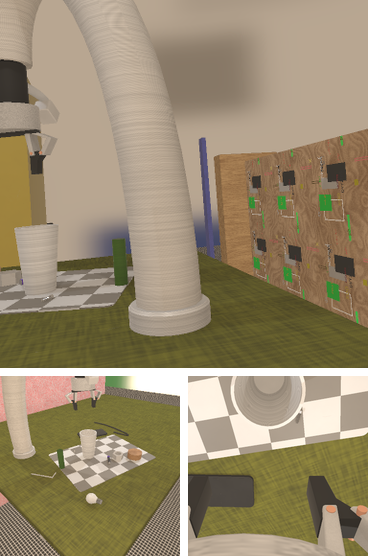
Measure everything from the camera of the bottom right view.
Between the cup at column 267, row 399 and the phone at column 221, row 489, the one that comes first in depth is the cup.
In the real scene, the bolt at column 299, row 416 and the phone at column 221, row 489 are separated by seven inches, point to point.
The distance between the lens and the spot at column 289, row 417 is seven inches.
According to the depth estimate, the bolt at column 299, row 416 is eleven inches from the camera.
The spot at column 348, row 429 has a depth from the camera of twelve inches.
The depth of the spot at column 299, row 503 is fifteen inches.
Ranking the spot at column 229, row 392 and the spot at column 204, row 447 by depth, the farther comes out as the spot at column 204, row 447.
